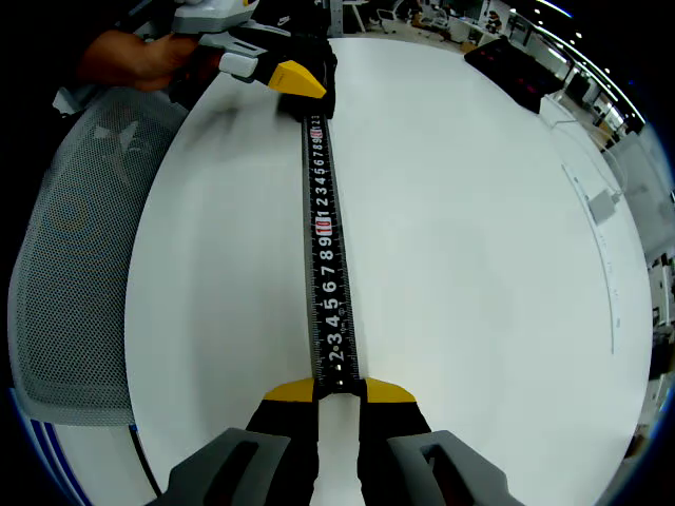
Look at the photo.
Estimate the distance between the camera and the tape measure at (329, 299).
=> The distance between the lens and the tape measure at (329, 299) is 0.119 metres.
Before I do anything, I need to know how wide the tape measure at (329, 299) is.
=> The real-world width of the tape measure at (329, 299) is close to 0.023 metres.
